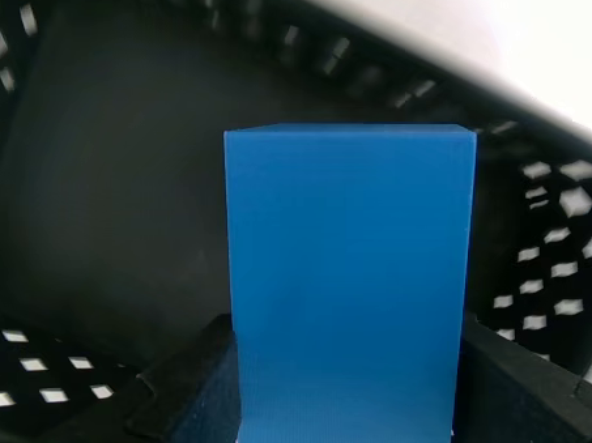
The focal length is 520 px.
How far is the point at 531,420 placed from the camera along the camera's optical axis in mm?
68

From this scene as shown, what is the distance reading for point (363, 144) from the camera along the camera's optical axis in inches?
3.23

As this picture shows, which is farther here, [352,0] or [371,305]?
[352,0]

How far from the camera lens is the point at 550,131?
0.14m

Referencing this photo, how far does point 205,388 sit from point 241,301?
0.02 m

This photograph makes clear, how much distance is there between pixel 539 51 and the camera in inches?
7.63

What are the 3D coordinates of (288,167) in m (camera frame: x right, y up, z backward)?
(-0.001, 0.009, -0.085)

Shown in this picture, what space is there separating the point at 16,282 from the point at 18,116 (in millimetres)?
65

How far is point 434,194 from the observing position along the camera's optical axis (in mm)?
82

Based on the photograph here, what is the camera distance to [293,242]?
3.45 inches

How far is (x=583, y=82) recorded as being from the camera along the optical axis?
19.6 centimetres

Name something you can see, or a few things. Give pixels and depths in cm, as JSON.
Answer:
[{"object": "block", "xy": [348, 324], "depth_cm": 8.9}]

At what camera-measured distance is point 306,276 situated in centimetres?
8.9

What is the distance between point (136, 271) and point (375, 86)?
11.3 cm

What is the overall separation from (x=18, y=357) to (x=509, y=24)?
0.710 ft

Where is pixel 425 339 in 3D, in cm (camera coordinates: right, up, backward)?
(2.2, -2.0, -8.7)

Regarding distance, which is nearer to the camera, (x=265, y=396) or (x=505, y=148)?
(x=265, y=396)
